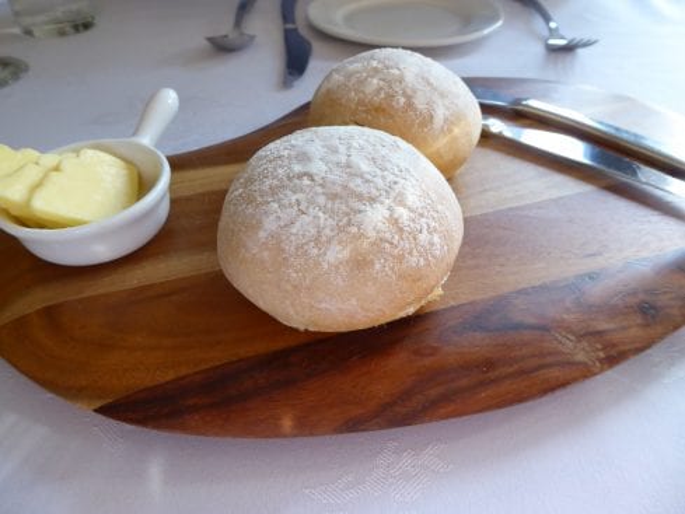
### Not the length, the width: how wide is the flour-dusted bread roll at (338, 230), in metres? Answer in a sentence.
The physical width of the flour-dusted bread roll at (338, 230) comes out to 0.090 m.

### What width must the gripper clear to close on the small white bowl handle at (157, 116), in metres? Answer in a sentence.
The estimated width of the small white bowl handle at (157, 116) is 0.014 m.

